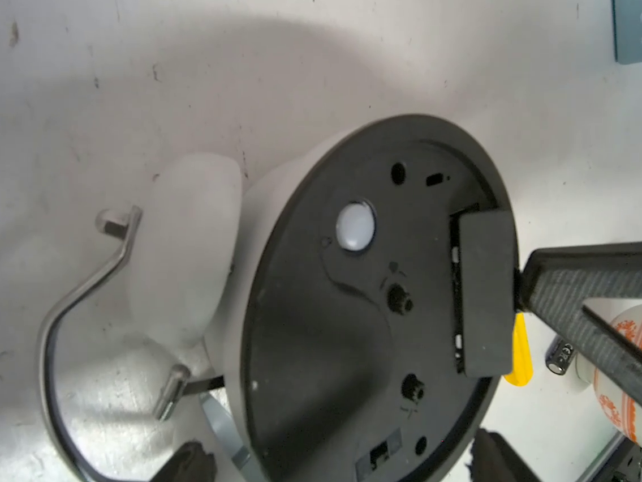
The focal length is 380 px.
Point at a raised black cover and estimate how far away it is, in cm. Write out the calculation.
Location: (485, 292)
Edge pixels: (487, 211), (491, 377)
Apparent span = sqrt((491 - 487)^2 + (377 - 211)^2) = 166 px
True span ≈ 5.4 cm
Depth = focal length * true span / apparent span = 380 * 5.4 / 166 = 12.4 cm
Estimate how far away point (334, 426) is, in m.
0.111
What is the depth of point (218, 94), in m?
0.135
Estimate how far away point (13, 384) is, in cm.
10.9
